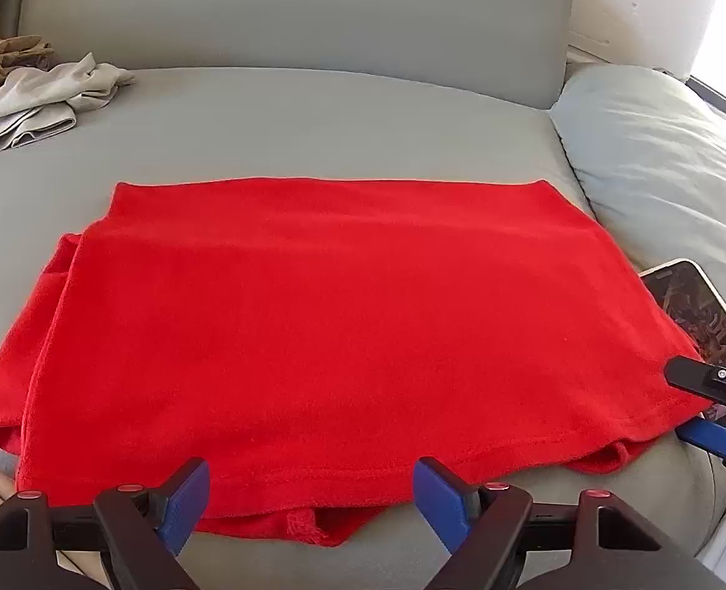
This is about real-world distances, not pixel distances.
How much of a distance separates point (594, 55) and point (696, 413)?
73.9 cm

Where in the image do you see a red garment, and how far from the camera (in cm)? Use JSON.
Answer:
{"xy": [310, 322], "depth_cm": 23.8}

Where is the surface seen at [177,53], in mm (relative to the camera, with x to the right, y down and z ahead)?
(-252, -358, 564)

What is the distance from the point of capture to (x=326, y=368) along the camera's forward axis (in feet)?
0.723

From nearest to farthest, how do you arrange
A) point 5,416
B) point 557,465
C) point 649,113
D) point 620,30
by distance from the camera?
point 5,416, point 557,465, point 649,113, point 620,30

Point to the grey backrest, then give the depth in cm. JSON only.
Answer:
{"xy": [298, 10], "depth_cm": 54.9}

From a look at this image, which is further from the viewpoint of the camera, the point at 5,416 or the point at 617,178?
the point at 617,178

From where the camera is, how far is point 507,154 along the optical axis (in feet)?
1.548

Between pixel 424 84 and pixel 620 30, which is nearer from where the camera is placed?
pixel 424 84

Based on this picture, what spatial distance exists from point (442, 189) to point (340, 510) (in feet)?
0.935

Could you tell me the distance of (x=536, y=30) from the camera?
561 mm

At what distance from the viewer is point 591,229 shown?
354 mm

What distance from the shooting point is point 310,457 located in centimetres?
18.6

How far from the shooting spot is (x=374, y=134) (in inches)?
17.57

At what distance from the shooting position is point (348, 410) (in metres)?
0.207

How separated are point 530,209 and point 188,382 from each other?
31.5cm

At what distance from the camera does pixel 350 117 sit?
465mm

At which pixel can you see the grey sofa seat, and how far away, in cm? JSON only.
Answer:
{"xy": [248, 123], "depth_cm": 43.0}

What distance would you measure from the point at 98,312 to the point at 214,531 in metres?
0.120

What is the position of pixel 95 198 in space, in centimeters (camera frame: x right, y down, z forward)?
(-20.8, -8.3, 31.9)
